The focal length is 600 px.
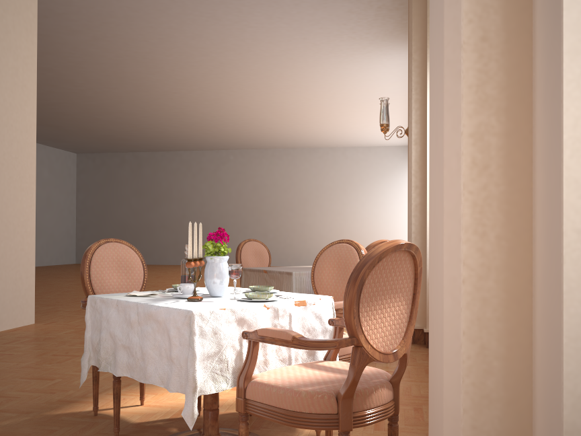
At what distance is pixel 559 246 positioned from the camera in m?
0.87

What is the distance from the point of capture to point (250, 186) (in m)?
20.5

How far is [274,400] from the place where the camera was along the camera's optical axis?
201cm

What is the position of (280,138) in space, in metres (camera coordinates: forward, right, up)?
(18.37, -0.30, 2.42)

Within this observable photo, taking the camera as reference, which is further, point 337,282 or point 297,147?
point 297,147

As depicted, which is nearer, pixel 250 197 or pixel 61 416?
pixel 61 416

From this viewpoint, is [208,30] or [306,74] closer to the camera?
[208,30]

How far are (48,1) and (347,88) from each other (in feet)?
20.3

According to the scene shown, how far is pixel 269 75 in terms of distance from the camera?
37.0 ft

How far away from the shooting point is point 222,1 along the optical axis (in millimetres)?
7769

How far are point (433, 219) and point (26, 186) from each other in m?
5.84

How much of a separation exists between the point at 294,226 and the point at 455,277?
19087 millimetres

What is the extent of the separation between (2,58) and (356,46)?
544 centimetres

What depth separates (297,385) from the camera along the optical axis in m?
2.02

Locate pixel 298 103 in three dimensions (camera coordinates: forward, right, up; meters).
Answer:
(13.62, 0.18, 2.59)

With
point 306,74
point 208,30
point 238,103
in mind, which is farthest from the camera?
point 238,103

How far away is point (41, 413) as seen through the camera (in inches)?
123

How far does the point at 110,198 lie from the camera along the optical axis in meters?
21.4

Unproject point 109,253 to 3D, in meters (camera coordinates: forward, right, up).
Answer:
(3.23, -0.99, -0.19)

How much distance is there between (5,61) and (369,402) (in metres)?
5.54

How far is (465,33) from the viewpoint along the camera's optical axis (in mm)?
1069

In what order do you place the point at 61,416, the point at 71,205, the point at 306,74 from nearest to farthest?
the point at 61,416 < the point at 306,74 < the point at 71,205

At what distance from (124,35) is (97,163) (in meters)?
13.2
